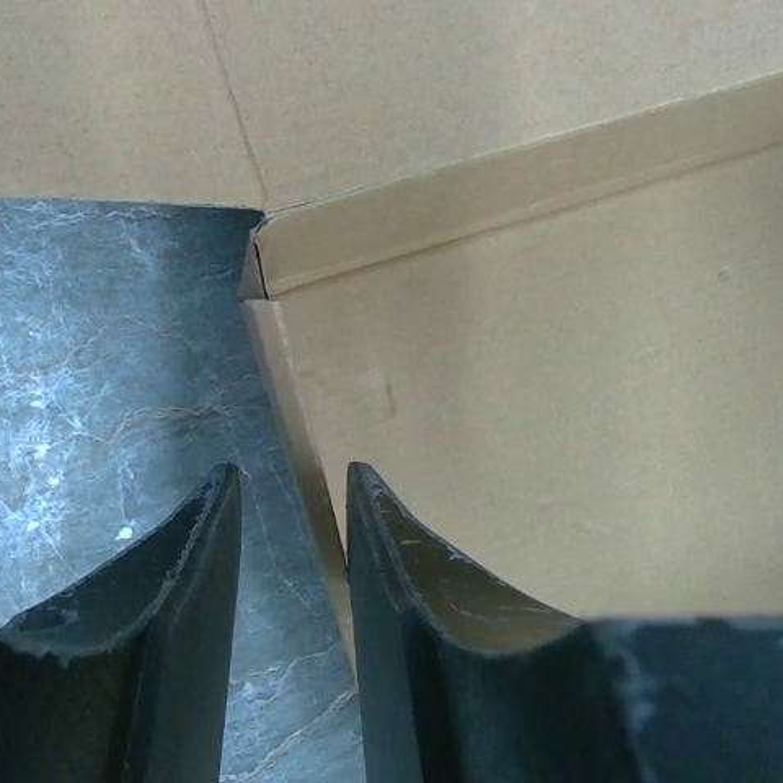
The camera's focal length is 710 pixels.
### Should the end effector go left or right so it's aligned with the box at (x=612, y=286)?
right

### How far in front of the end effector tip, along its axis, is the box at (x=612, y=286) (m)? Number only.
0.079

